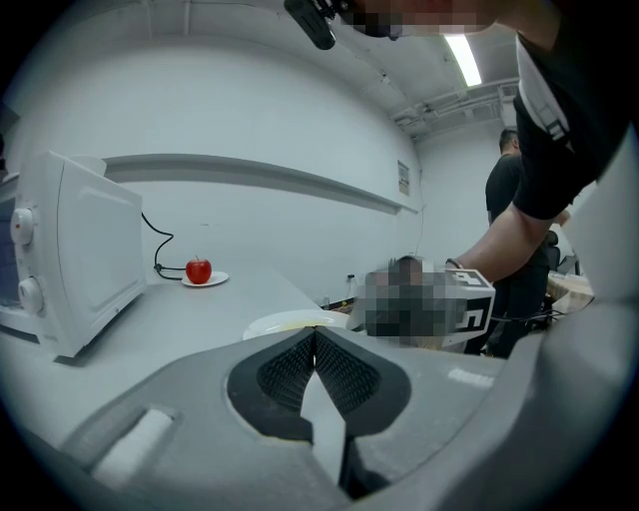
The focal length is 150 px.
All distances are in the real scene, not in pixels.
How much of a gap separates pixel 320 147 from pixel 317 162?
18.5 cm

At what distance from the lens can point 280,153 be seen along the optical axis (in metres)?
1.117

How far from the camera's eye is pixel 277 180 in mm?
1279

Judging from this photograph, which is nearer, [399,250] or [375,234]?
[375,234]

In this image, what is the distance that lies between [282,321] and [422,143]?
12.524 feet

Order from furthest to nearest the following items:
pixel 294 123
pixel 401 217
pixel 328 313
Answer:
1. pixel 401 217
2. pixel 294 123
3. pixel 328 313

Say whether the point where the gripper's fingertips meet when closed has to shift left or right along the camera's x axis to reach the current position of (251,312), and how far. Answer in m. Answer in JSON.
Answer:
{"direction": "left", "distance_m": 0.138}

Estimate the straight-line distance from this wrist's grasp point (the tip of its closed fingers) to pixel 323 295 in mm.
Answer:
1694

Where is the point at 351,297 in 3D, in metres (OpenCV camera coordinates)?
(0.475, 0.624, 2.019)

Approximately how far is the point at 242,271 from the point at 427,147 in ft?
12.181

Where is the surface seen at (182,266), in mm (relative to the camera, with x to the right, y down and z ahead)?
(-1061, 109, 946)

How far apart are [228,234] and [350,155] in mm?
1525

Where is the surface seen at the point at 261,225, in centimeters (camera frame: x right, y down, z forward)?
(-49.6, -24.7, 126.3)

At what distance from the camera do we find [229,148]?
2.963 feet

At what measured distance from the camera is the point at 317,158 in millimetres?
1304

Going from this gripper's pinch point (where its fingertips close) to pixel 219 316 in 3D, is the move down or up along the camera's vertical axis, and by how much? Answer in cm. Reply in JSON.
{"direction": "down", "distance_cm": 6.7}

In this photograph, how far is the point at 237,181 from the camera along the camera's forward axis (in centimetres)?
109.8

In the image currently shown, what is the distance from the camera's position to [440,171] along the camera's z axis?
2153 millimetres

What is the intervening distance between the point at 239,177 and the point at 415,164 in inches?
122.76

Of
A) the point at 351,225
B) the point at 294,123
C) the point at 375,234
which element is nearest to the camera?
the point at 294,123

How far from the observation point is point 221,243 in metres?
1.104

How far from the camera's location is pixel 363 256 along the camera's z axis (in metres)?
2.032

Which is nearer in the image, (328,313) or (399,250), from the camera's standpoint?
(328,313)

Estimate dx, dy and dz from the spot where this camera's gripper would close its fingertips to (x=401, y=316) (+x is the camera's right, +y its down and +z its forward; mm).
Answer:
(118, 42, 89)

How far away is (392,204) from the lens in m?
2.200

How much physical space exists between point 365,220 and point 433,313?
1.942m

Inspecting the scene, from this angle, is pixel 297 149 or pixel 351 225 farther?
pixel 351 225
